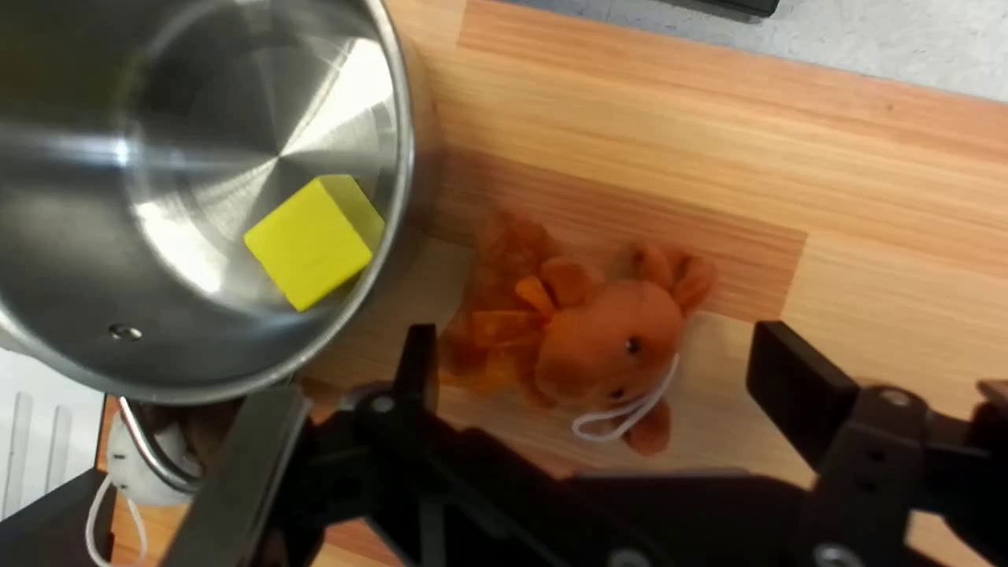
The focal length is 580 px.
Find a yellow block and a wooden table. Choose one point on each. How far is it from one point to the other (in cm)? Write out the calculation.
Yellow block: at (316, 241), depth ≈ 18.0 cm
Wooden table: at (629, 133), depth ≈ 18.9 cm
Gap in the image plane ≈ 10.6 cm
Depth gap = 18.9 − 18.0 = 0.9 cm
Total distance = √(gap in the image plane² + depth gap²) = √(10.6² + 0.9²) = 10.6 cm
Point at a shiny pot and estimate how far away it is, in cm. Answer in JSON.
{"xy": [213, 133], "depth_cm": 20.6}
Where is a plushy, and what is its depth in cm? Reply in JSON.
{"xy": [609, 339], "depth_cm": 17.1}
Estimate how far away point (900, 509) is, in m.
0.079
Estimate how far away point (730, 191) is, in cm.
18.5
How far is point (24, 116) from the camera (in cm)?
16.7
